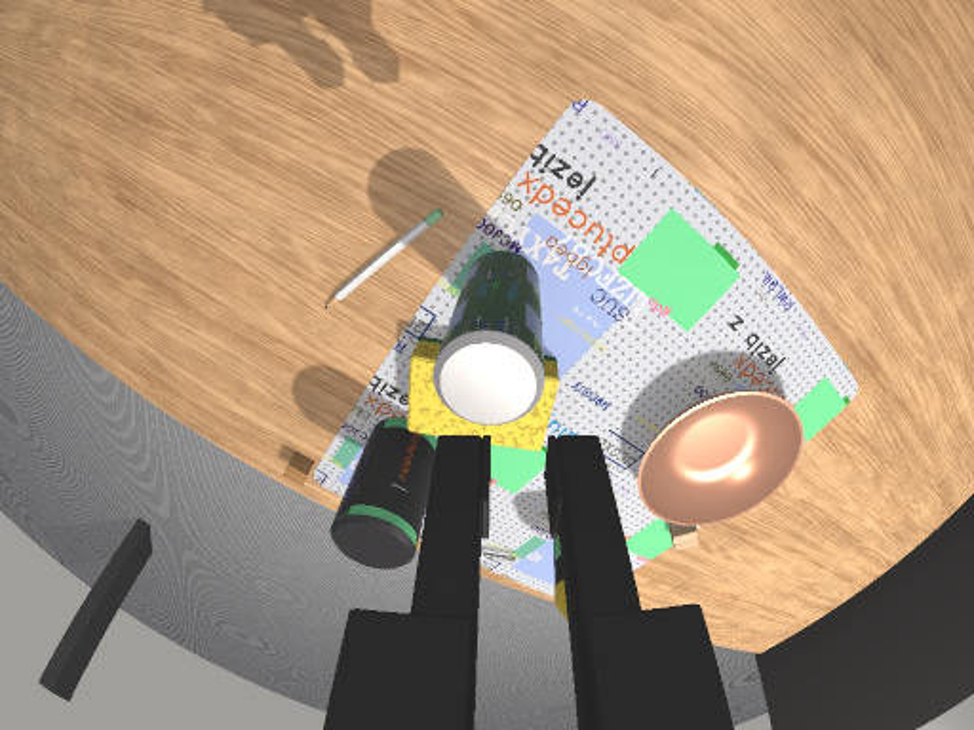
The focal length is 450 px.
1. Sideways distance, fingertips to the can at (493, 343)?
left 8 mm
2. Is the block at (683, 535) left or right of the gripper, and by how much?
right 192 mm
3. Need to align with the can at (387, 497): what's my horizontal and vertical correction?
left 84 mm / down 153 mm
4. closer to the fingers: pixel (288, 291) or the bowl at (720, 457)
pixel (288, 291)
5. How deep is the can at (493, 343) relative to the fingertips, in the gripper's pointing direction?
77 mm
